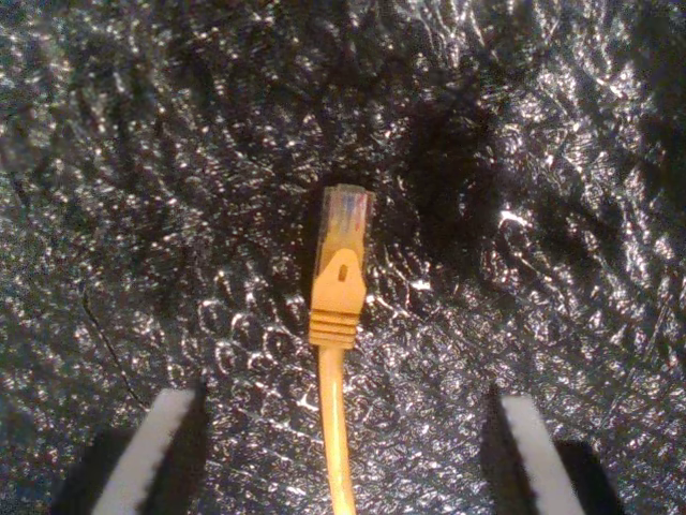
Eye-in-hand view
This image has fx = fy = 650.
How far from the camera would you say point (414, 140) is? Answer: 0.143 m
Depth reading at point (534, 189)? Answer: 0.150 m
In this picture, how far from the camera is point (253, 109)? Answer: 0.138 m
how far away is point (421, 227) from the camera in this shot Answer: 0.152 m
I'd like the distance from the camera to point (389, 46). Answer: 0.134 m
